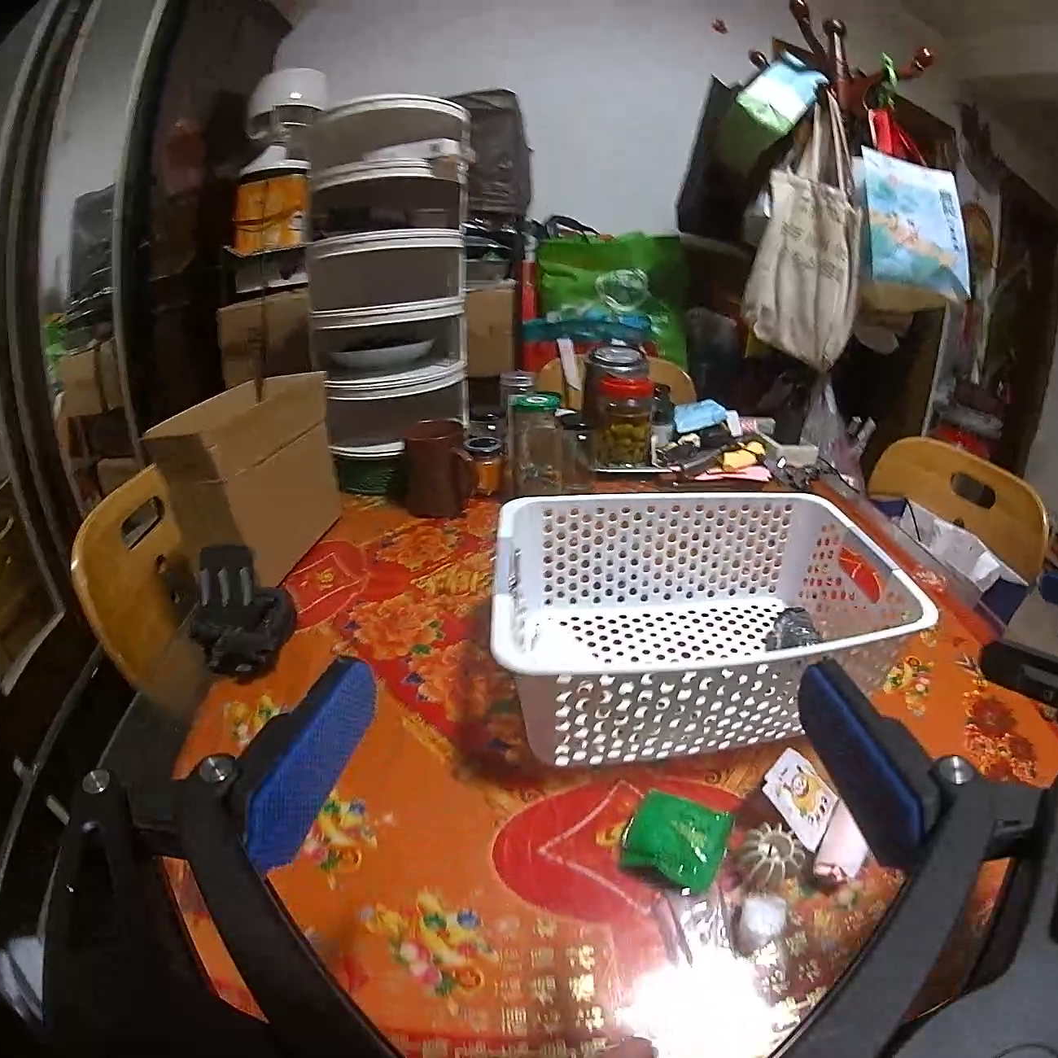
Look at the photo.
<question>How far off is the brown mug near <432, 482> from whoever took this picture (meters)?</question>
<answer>About 0.620 meters</answer>
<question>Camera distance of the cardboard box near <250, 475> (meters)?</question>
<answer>About 0.422 meters</answer>
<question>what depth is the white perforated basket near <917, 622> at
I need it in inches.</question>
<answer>About 11.0 inches</answer>
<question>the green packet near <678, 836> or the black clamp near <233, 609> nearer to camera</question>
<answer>The green packet</answer>
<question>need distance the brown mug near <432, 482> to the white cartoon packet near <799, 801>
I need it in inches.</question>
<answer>About 21.2 inches</answer>
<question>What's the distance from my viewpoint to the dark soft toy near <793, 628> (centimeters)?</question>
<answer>About 39.7 centimeters</answer>
